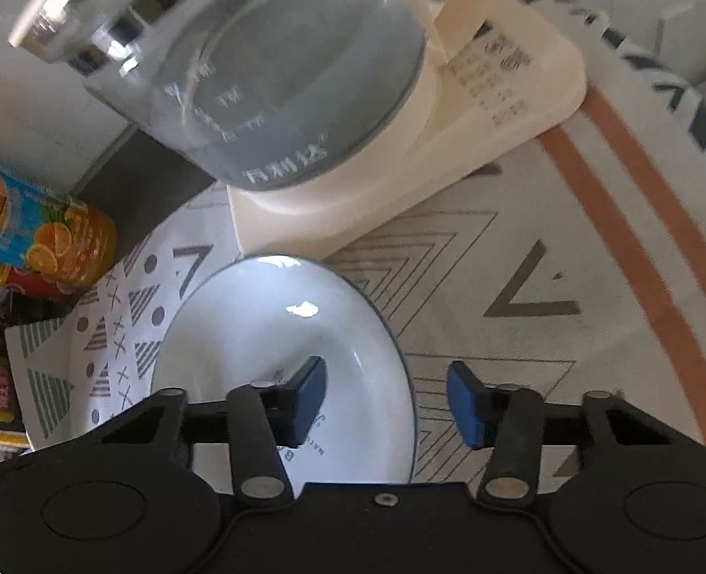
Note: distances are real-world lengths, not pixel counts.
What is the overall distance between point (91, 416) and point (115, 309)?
0.106 m

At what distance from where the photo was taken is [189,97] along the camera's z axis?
131 mm

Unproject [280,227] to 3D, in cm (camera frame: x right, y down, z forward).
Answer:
(-4.1, -3.3, 23.1)

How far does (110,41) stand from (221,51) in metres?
0.041

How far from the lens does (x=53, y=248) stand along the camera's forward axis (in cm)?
30.1

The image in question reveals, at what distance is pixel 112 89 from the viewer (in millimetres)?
131

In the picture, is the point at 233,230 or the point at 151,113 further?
the point at 233,230

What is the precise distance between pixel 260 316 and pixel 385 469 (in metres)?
0.110

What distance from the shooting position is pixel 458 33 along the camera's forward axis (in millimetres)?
181

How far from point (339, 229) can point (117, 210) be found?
10.65 inches

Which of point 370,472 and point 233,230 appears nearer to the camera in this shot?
point 370,472

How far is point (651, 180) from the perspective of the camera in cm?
16.5

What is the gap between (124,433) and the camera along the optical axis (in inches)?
2.98

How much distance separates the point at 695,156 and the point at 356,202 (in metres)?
0.185

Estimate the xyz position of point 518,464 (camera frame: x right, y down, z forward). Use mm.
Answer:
(27, 31, 62)

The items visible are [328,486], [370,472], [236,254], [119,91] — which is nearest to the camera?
[328,486]

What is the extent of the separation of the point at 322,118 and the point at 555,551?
0.158 metres

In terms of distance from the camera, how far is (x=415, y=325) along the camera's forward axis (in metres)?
0.205

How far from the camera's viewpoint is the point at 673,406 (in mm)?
138

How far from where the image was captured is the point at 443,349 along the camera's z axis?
19.5 centimetres

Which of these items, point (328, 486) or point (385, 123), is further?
point (385, 123)

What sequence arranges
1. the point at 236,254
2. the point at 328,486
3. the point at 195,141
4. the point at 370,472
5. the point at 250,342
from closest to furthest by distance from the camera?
the point at 328,486 → the point at 195,141 → the point at 370,472 → the point at 250,342 → the point at 236,254

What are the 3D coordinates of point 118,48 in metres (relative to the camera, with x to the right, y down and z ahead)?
(-0.082, -0.079, 0.108)
